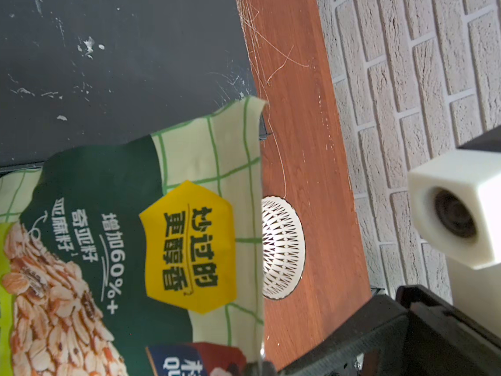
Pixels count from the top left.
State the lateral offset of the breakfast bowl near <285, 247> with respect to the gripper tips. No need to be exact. right 3 centimeters
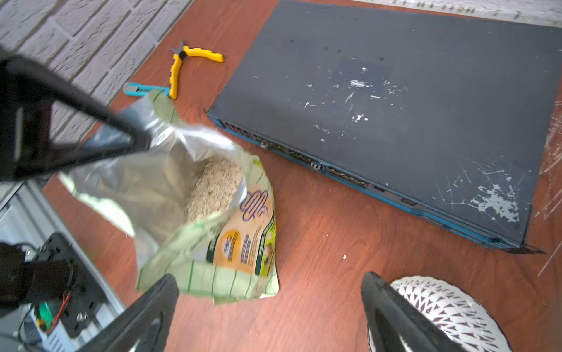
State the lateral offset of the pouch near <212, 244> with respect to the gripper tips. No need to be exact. left 5 centimeters
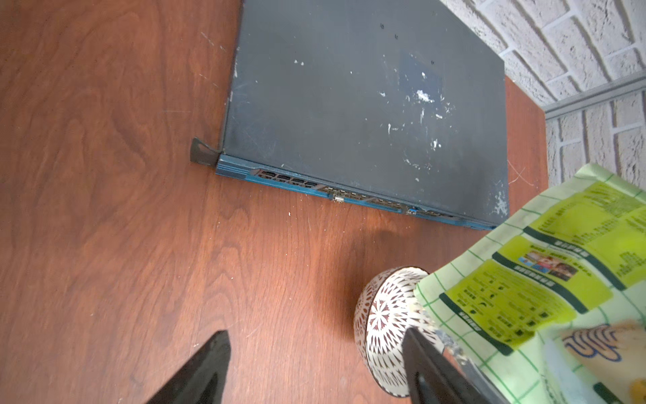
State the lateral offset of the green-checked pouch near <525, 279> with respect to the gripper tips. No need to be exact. right 17 centimeters
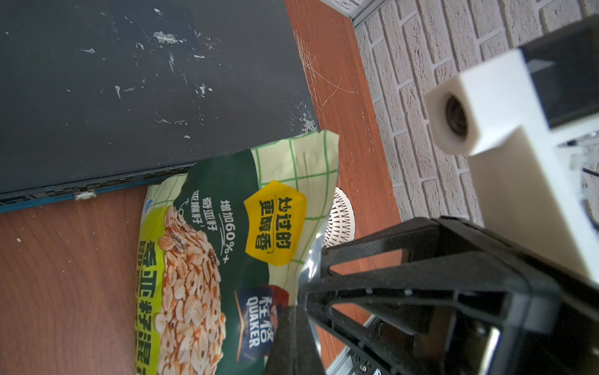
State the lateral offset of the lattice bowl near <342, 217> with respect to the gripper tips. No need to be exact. right 9 centimeters
